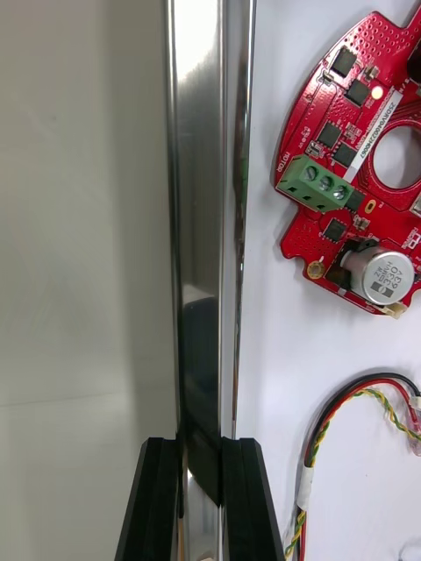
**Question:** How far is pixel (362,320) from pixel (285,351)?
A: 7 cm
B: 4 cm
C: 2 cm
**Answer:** B

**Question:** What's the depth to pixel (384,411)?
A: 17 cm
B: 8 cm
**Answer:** A

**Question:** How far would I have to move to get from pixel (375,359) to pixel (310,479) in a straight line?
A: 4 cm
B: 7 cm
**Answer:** B

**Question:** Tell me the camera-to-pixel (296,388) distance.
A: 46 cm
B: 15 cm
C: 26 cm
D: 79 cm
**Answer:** B

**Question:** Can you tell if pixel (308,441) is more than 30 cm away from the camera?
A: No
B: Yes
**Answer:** A

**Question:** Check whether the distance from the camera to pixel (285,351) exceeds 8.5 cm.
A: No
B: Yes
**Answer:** B

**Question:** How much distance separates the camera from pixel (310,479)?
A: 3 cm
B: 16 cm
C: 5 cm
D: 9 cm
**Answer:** B

